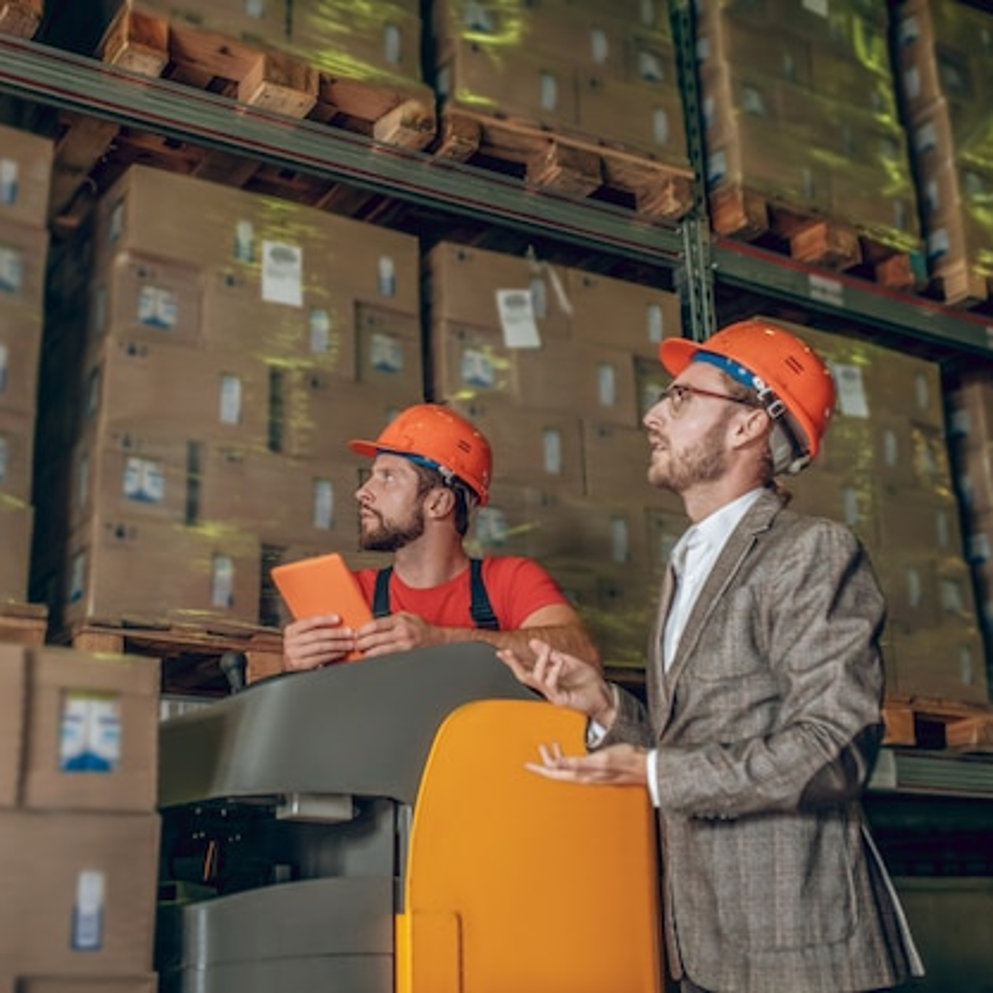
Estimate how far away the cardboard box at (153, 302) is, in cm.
379.3
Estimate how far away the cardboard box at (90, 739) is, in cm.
280.9
